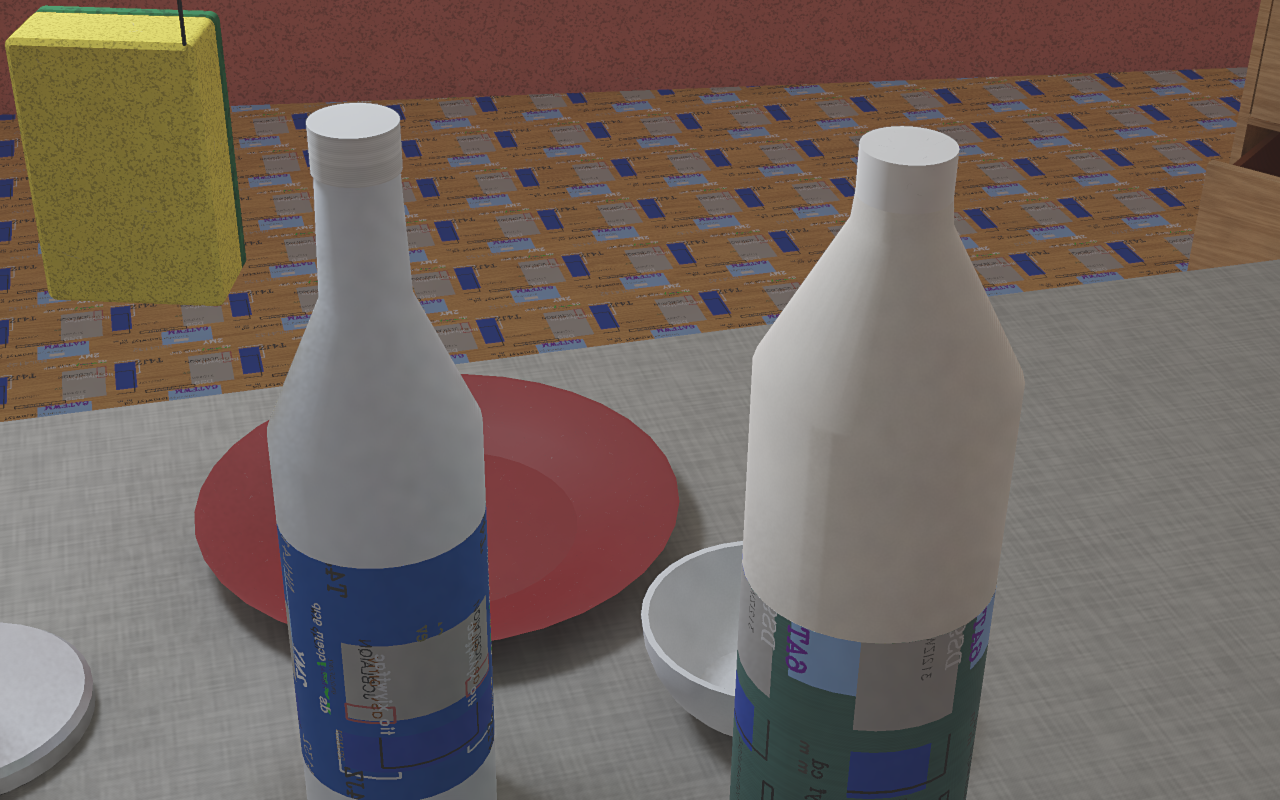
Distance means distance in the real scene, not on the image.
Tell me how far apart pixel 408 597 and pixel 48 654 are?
0.803ft

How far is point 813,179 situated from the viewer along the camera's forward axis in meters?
3.312

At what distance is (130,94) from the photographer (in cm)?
62.3

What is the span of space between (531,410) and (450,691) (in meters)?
0.324

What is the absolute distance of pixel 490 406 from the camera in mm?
982

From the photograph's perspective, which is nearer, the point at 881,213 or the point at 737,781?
the point at 881,213

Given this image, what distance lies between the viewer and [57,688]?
780 mm

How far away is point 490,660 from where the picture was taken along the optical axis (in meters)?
0.695

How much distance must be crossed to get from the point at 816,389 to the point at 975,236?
2627 millimetres

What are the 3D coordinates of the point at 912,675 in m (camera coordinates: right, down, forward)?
(0.090, 0.091, 0.599)

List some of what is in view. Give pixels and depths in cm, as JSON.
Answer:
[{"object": "sponge", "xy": [129, 154], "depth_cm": 63.4}]

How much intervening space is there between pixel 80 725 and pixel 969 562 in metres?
0.399

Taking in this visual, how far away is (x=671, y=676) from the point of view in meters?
0.750

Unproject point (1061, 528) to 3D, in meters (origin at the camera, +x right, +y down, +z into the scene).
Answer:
(0.213, 0.065, 0.917)

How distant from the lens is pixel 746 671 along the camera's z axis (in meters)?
0.634

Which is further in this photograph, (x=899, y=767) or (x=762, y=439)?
(x=899, y=767)

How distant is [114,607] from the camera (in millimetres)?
852

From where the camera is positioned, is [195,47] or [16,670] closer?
[195,47]
